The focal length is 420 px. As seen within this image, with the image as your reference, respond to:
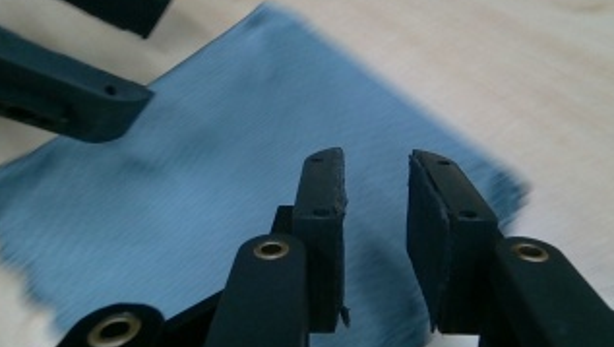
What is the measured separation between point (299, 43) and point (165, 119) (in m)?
0.056

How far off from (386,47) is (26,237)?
14.1cm

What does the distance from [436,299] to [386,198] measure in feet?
0.188

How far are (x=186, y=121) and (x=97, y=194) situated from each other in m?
0.038

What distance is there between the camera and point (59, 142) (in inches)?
6.09

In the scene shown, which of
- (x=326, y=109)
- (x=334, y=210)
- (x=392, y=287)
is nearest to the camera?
(x=334, y=210)

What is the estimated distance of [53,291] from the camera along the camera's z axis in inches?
5.12

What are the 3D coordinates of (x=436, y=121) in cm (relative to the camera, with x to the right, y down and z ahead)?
(4.6, -1.8, 14.5)

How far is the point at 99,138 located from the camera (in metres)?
0.128

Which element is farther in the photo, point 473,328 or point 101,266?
point 101,266

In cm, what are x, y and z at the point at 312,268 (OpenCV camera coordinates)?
(0.1, 1.6, 7.3)

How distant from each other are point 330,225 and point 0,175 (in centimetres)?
13.4

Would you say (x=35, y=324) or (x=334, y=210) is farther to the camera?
(x=35, y=324)

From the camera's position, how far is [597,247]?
0.388 feet

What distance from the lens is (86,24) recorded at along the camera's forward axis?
7.37 inches

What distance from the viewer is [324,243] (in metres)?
0.072

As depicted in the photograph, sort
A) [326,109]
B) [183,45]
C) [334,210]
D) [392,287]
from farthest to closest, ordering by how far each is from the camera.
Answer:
[183,45]
[326,109]
[392,287]
[334,210]

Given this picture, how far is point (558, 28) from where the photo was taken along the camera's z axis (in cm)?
16.2

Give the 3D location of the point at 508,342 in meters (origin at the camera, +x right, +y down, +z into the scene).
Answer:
(0.031, 0.026, 0.063)

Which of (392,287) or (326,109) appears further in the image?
(326,109)

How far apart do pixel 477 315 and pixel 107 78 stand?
10.7 centimetres

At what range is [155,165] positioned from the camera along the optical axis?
5.76 inches

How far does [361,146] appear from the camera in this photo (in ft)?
0.463
